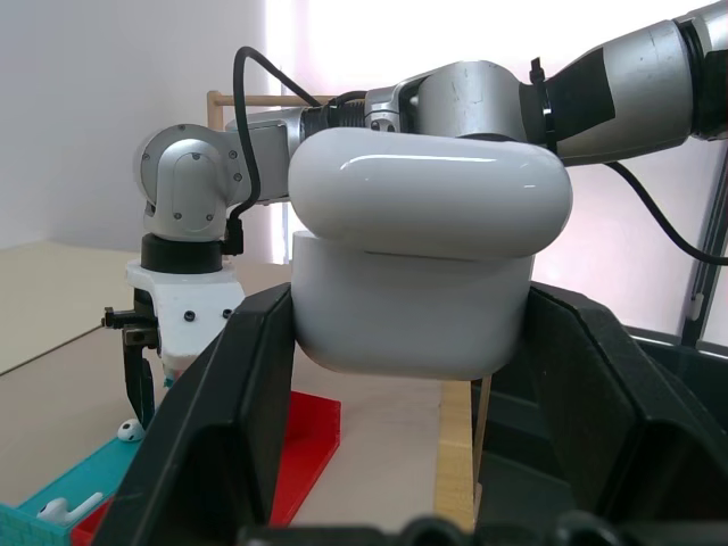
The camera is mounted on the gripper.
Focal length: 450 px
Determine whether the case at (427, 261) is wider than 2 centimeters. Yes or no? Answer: yes
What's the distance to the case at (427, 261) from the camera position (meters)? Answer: approx. 0.086 meters
